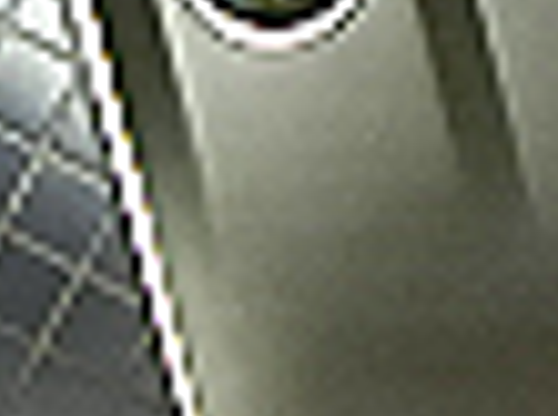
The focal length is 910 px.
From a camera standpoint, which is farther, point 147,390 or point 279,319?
point 147,390

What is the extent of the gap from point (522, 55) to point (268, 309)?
0.099 meters

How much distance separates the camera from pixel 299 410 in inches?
9.75

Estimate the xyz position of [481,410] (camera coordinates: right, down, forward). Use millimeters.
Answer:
(55, 55, 244)

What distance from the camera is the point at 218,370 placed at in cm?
24.9

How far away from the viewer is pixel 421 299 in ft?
0.811

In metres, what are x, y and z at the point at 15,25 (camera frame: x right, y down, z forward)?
(-0.158, -0.109, 0.543)

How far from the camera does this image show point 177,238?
25.0 centimetres

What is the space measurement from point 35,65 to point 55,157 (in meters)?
0.056

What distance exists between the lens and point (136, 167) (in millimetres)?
250

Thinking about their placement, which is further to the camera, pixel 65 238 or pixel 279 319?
pixel 65 238

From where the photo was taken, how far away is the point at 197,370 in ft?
0.820

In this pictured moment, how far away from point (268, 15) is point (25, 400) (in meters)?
0.395

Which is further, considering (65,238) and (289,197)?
(65,238)

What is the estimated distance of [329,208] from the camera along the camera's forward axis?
24.8 cm

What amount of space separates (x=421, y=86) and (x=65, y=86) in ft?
1.130

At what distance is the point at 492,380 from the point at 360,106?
0.082 m

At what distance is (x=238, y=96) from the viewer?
0.807 ft

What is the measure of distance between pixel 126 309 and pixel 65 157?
0.100 meters

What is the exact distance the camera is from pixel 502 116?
250 millimetres

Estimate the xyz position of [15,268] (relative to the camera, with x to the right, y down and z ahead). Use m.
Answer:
(-0.162, 0.037, 0.555)
